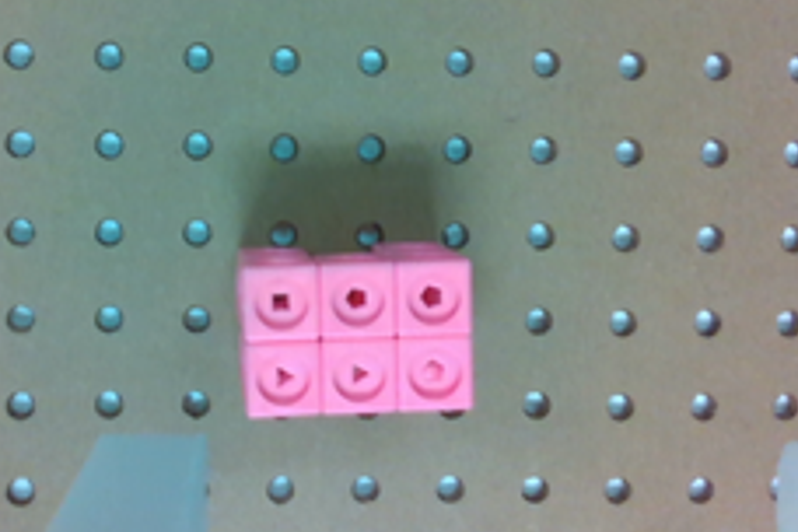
For a two-finger grasp, how wide is the pink block at (358, 369)? Measure in millimetres.
17 millimetres
Give me the range from the camera to the pink block at (358, 369).
(A) 444 millimetres
(B) 278 millimetres
B
